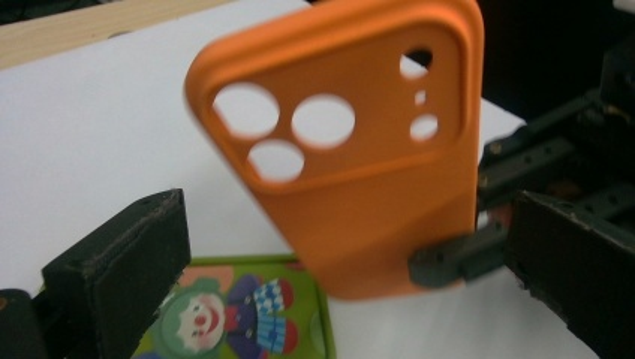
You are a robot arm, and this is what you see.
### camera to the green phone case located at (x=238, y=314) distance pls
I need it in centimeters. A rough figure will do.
Roughly 18 centimeters.

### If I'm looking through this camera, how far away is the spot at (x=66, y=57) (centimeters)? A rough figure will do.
I'd say 29 centimeters.

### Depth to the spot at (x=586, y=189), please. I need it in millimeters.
It's 150 millimeters away.

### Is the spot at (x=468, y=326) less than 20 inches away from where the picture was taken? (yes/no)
Yes

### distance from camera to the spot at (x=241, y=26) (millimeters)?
It's 401 millimeters away.

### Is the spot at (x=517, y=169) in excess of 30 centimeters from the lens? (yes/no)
No

